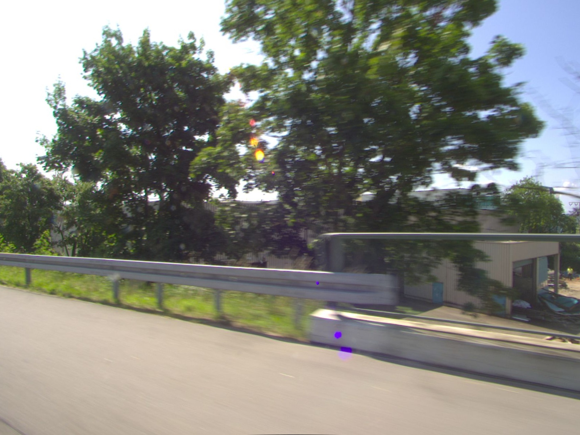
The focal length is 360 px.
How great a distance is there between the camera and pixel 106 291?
297 inches

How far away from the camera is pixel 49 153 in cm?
1299

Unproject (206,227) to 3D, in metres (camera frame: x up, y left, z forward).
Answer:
(-0.37, 3.18, 13.50)

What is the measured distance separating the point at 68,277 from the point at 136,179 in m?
5.76

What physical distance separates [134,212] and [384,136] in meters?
11.8

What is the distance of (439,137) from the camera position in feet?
20.4

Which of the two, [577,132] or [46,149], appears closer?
[577,132]

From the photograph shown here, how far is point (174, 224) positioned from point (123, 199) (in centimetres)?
261

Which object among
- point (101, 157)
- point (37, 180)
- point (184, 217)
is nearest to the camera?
point (101, 157)

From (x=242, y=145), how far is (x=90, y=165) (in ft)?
27.1

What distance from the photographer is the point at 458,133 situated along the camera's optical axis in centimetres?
609

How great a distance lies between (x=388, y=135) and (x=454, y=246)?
4183 millimetres

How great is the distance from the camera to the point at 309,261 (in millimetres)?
9462

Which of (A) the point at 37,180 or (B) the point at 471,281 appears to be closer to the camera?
(B) the point at 471,281

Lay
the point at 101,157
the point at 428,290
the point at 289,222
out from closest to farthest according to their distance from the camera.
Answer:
1. the point at 289,222
2. the point at 101,157
3. the point at 428,290

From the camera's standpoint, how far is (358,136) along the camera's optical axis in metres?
5.99

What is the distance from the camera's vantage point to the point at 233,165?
9.08 metres

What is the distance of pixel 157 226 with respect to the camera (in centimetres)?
1346

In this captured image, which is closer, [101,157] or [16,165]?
[101,157]

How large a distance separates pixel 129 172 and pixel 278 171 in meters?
10.7

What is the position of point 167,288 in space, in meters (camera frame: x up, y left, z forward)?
(-1.32, 2.37, 6.86)

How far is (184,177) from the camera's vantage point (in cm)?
1369

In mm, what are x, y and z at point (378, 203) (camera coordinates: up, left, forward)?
(287, -1945, 7781)
